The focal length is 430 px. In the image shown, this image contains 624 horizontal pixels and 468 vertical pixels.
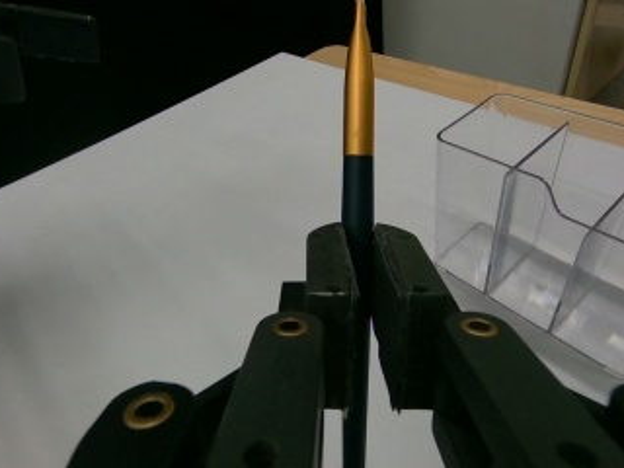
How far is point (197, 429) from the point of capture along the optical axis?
56 millimetres

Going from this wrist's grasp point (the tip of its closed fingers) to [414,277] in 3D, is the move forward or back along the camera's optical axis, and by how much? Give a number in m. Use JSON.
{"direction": "back", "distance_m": 0.038}

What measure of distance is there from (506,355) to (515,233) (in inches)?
6.77

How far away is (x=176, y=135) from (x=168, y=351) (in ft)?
0.976

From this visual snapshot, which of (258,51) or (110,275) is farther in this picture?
(258,51)

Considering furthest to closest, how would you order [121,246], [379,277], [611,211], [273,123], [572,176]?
1. [273,123]
2. [121,246]
3. [572,176]
4. [611,211]
5. [379,277]

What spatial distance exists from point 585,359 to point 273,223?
231 mm

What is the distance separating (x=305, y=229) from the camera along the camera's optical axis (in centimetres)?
33.7

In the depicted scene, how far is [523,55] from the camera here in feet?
4.426

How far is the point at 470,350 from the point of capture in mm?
61

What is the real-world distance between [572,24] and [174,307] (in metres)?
1.414

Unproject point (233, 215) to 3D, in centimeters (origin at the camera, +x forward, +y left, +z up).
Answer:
(36.6, 6.8, 1.6)

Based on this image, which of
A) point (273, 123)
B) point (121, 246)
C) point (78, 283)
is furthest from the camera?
point (273, 123)

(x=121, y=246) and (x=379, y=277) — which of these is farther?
(x=121, y=246)

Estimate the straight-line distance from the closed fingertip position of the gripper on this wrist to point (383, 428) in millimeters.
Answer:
142

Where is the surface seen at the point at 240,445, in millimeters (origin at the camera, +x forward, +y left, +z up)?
(46, 8, -23)

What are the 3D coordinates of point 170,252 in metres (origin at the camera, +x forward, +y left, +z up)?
(0.344, 0.114, -0.015)

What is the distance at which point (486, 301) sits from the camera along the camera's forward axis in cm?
26.1

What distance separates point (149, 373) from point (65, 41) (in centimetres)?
19.9

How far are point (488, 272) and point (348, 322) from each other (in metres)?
0.200

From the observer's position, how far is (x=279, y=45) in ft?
4.398

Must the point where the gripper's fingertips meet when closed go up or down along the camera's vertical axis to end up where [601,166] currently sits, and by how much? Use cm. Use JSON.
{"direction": "up", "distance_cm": 4.2}

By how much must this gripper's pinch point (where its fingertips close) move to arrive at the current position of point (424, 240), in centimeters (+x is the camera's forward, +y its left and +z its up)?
(19.5, -7.0, 0.1)

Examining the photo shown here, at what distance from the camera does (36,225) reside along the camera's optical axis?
0.403 metres

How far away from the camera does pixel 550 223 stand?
193 millimetres

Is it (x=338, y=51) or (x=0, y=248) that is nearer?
(x=0, y=248)

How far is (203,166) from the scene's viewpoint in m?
0.433
